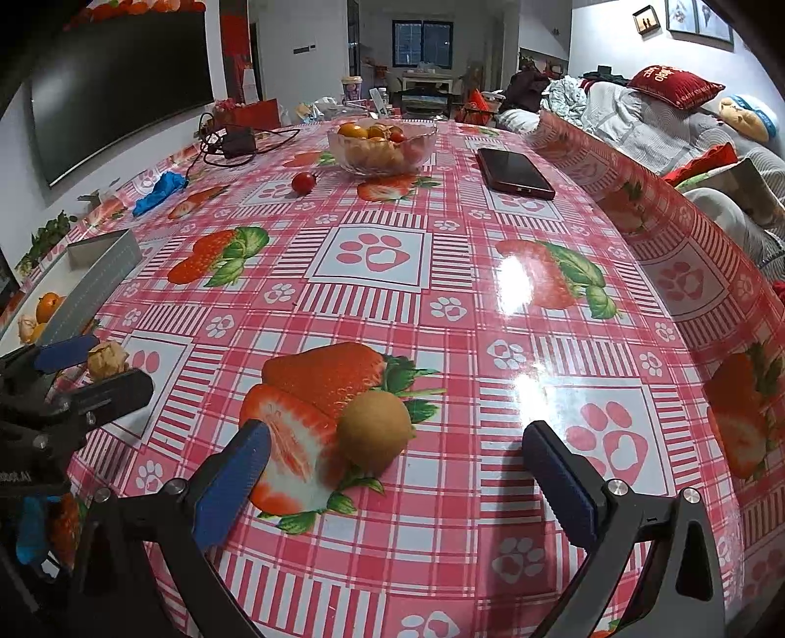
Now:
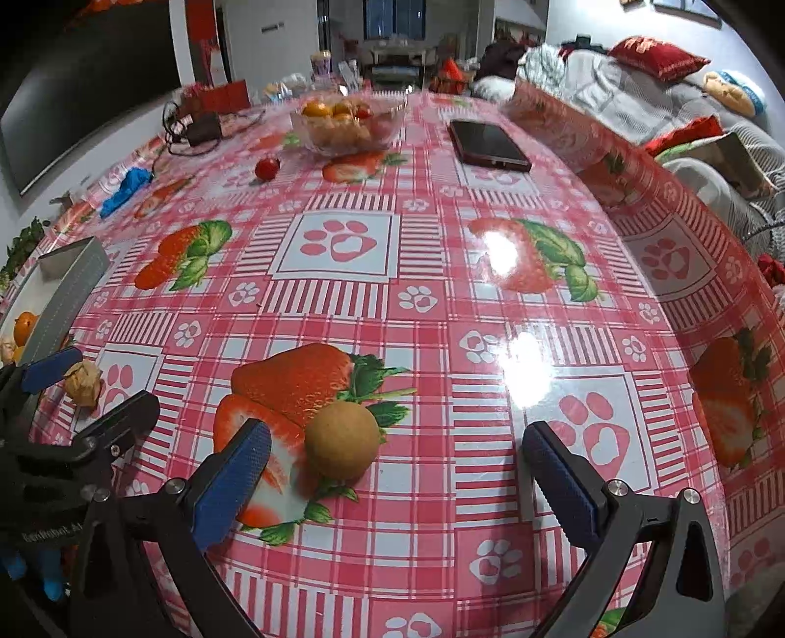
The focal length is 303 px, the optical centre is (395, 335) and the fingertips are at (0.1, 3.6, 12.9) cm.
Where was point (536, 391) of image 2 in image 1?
[558, 398]
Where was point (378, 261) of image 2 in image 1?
[411, 273]
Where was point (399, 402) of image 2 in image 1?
[429, 400]
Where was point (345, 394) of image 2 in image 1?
[376, 390]
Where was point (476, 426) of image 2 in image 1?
[501, 427]
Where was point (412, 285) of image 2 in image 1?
[443, 296]
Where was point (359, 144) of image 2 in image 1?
[393, 165]
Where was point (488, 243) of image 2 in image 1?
[514, 262]
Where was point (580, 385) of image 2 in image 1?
[600, 394]
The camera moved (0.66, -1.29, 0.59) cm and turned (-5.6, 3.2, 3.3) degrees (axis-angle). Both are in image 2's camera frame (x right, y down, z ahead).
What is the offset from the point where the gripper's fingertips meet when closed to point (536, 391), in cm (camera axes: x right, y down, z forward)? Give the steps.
Match in image 1: (558, 398)
Lens distortion: large, but it mostly cancels out here
Without the rotation = (558, 398) rotated by (5.6, -3.2, -3.3) degrees = (537, 358)
Parallax in y = 358 - 391 = -33 px
Pixels from centre = 358 - 335 = 23 px
Depth = (focal length * move down - pixels from centre * move ahead) / parallax = (303 * (-1.29) - 23 * 0.59) / (-33) = (-390.87 - 13.57) / (-33) = -404.44 / (-33) = 12.3 cm
Right of the camera: about 6.2 cm
Down from the camera: about 2.5 cm
From the fingertips = (right, down, depth) - fingertips = (6.2, 2.5, 12.3) - (0.1, 3.6, 12.9) = (6.1, -1.1, -0.6) cm
Would closing now pinch that exact spot? no
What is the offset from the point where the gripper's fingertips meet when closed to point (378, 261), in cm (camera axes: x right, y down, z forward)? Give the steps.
Match in image 1: (411, 273)
Lens distortion: small
Without the rotation = (411, 273) rotated by (5.6, -3.2, -3.3) degrees = (390, 241)
Parallax in y = 241 - 261 = -20 px
Pixels from centre = 241 - 335 = -94 px
Depth = (focal length * move down - pixels from centre * move ahead) / parallax = (303 * (-1.29) - (-94) * 0.59) / (-20) = (-390.87 - (-55.46)) / (-20) = -335.41 / (-20) = 16.8 cm
Right of the camera = (x - centre x) * depth / focal length = (378 - 395) * 16.8 / 303 = -0.9 cm
Down from the camera = (y - centre y) * depth / focal length = (261 - 335) * 16.8 / 303 = -4.1 cm
From the fingertips = (right, down, depth) - fingertips = (-0.9, -4.1, 16.8) - (0.1, 3.6, 12.9) = (-1.0, -7.7, 3.9) cm
Would closing now pinch that exact spot? no
